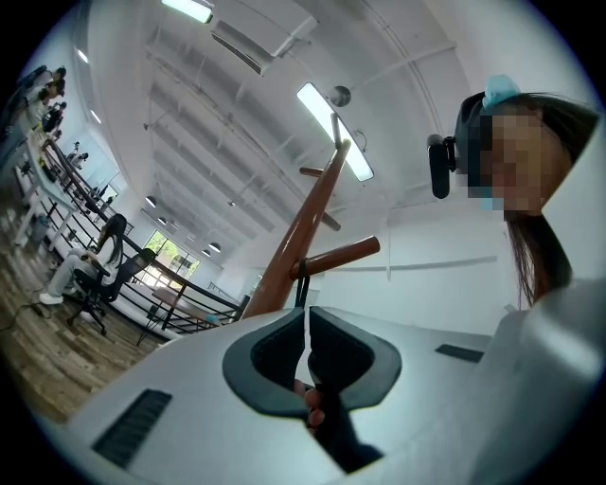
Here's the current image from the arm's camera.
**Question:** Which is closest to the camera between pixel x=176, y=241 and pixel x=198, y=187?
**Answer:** pixel x=198, y=187

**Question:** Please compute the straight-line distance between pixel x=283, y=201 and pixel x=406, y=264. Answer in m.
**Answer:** about 2.70 m

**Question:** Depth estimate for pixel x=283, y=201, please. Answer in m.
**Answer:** about 3.20 m

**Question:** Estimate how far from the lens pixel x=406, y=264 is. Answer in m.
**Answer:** about 1.46 m

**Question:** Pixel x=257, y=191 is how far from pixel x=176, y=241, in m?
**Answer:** about 4.20 m

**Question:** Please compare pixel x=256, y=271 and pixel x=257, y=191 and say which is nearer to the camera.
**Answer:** pixel x=257, y=191

